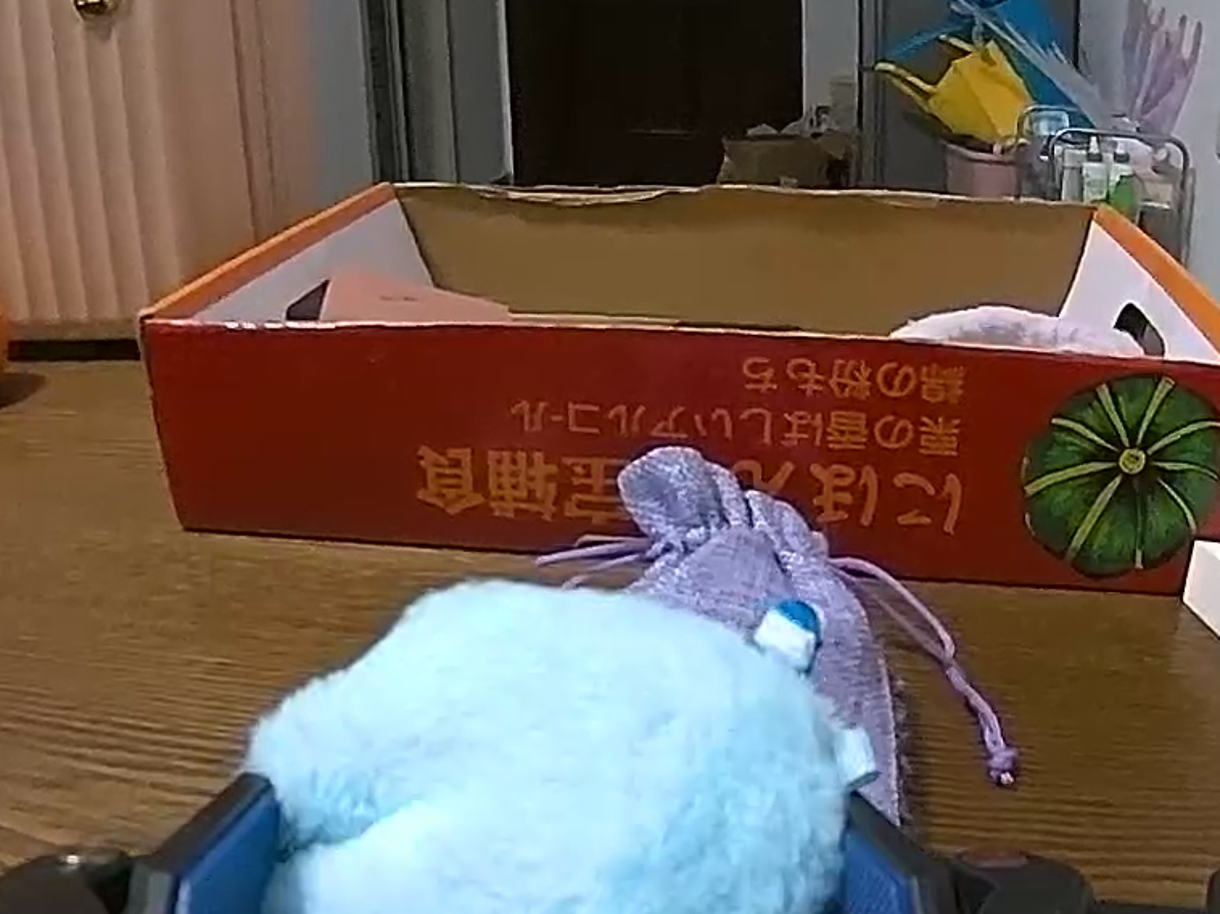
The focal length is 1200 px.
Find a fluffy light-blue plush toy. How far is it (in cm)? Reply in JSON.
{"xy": [543, 839], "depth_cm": 11.6}
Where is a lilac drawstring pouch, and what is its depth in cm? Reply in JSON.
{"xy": [728, 557], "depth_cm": 24.8}
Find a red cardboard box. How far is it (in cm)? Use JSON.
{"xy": [702, 382], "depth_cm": 31.3}
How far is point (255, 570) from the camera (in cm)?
35.1
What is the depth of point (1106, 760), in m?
0.249
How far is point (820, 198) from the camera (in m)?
0.499
